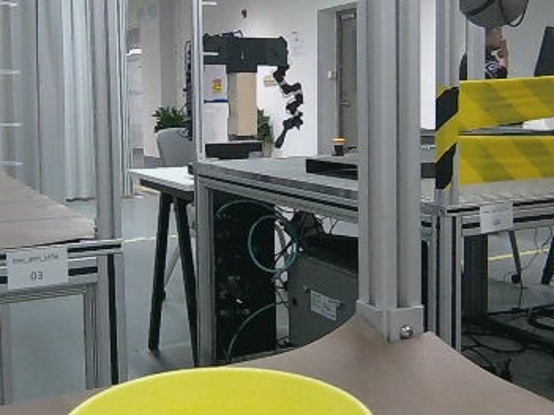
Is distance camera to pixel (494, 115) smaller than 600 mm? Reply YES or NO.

NO

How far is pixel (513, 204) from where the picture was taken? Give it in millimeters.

Close to 1410 mm.

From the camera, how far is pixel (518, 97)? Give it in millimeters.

Roughly 1436 mm.

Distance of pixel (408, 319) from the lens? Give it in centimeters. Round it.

Its depth is about 51 cm.

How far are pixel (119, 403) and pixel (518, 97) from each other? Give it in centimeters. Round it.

Estimated: 136 cm.

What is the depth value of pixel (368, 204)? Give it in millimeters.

Somewhere near 502 mm.

